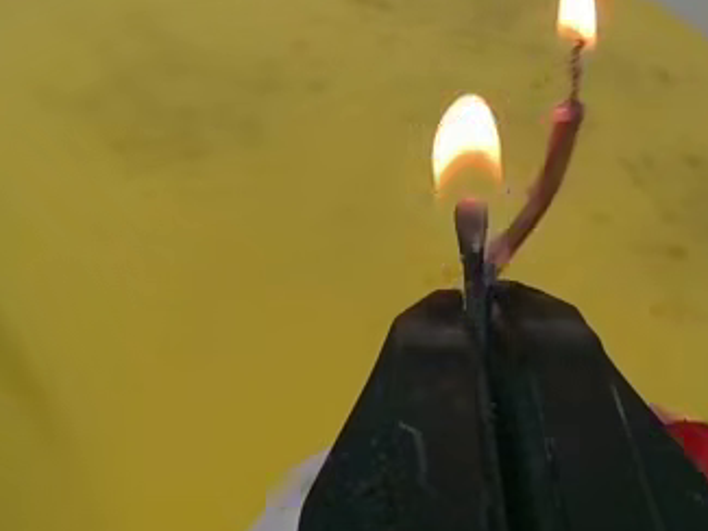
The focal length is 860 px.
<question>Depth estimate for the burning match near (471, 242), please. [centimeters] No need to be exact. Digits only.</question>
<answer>10</answer>
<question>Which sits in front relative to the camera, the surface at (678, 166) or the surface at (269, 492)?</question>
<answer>surface at (269, 492)</answer>
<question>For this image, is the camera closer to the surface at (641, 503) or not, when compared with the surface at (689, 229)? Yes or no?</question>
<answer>Yes</answer>
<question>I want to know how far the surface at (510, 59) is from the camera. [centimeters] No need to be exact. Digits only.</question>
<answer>36</answer>
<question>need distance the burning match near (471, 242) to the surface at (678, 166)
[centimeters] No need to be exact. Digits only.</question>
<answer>25</answer>
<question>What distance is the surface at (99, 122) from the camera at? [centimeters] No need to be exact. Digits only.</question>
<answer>32</answer>
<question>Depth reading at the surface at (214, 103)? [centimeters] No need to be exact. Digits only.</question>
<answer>33</answer>
